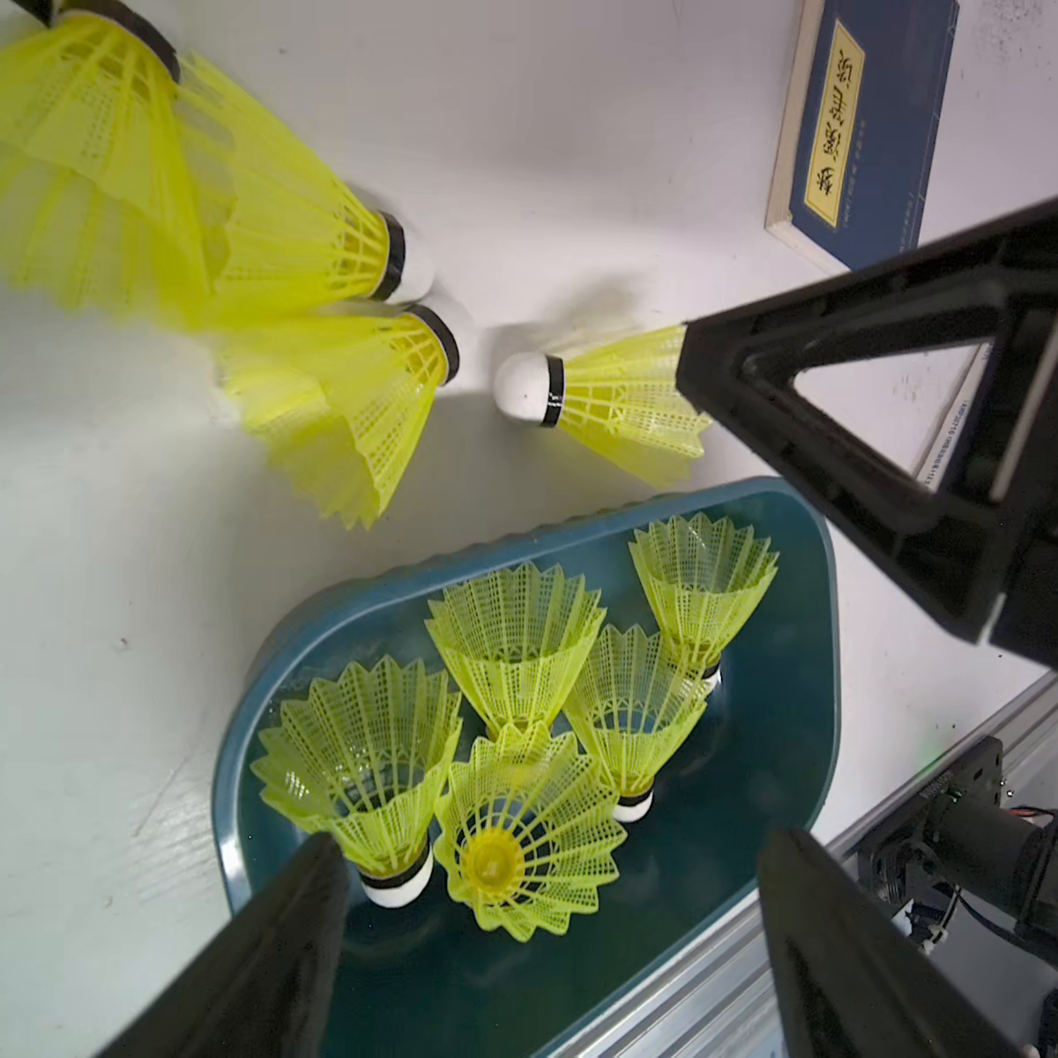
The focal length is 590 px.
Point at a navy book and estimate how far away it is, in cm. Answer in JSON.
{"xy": [868, 75], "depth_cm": 32.6}
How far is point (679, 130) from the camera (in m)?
0.27
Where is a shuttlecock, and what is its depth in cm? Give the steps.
Position in the image: (528, 839)
Edges: (436, 860), (612, 810)
Size in pixels = √((612 - 436)² + (860 - 810)²) = 183 px
Real size ≈ 6.3 cm
Depth = focal length × real size / size in pixels = 590 × 6.3 / 183 = 20.3 cm
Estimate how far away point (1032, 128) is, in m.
0.45
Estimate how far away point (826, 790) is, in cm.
27.4
